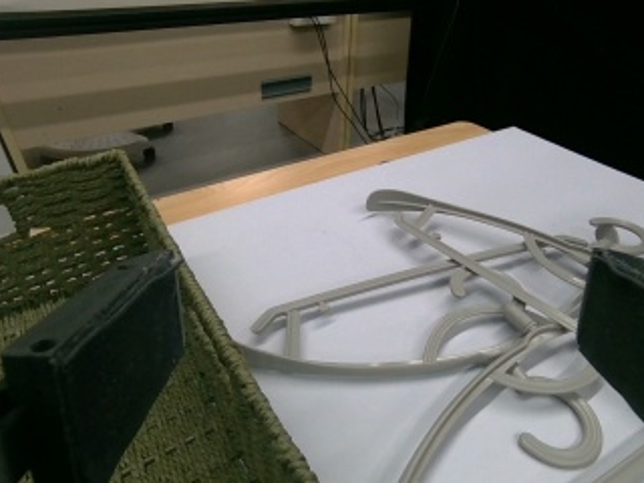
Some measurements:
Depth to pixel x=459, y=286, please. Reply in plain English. In camera coordinates, pixel x=459, y=286 has a depth of 372 millimeters.
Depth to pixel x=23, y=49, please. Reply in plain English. In camera coordinates, pixel x=23, y=49 has a depth of 1146 millimeters.
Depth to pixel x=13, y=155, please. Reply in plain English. In camera coordinates, pixel x=13, y=155 has a depth of 1239 millimeters.
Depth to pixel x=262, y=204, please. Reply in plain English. In camera coordinates, pixel x=262, y=204 has a depth of 508 millimeters.
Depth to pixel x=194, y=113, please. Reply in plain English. In camera coordinates, pixel x=194, y=113 has a depth of 1481 millimeters.
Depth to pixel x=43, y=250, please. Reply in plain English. In camera coordinates, pixel x=43, y=250 has a depth of 349 millimeters.
